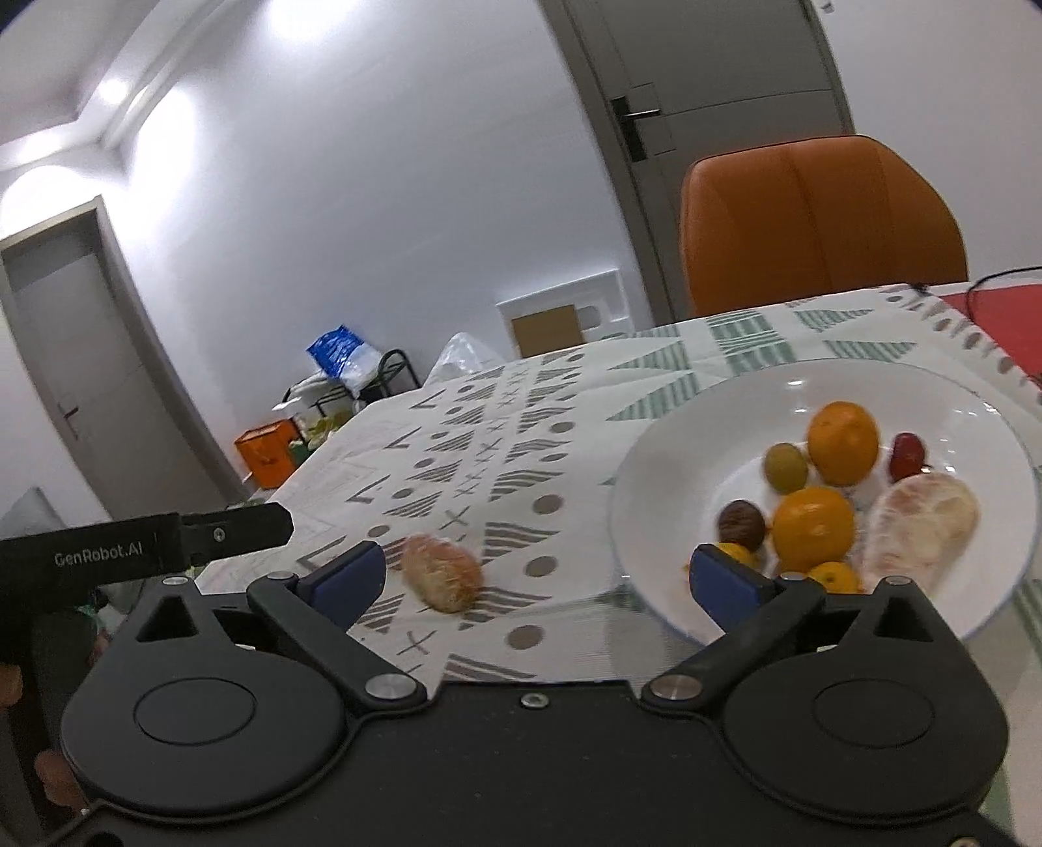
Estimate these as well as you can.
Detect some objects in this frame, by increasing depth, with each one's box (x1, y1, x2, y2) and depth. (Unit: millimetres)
orange fruit: [807, 562, 862, 594]; 150 mm
peeled citrus segment: [860, 472, 979, 592]; 154 mm
orange fruit: [772, 487, 856, 573]; 170 mm
red date: [888, 433, 926, 483]; 186 mm
dark brown round fruit: [717, 500, 767, 553]; 199 mm
orange fruit: [808, 401, 880, 487]; 200 mm
green olive: [763, 443, 808, 495]; 219 mm
white plate: [610, 360, 1039, 643]; 241 mm
brown leather chair: [680, 136, 968, 316]; 609 mm
gray door: [544, 0, 850, 323]; 1222 mm
white plastic bag: [425, 333, 505, 386]; 1704 mm
blue plastic bag: [308, 325, 382, 394]; 1884 mm
orange box: [235, 420, 301, 489]; 2299 mm

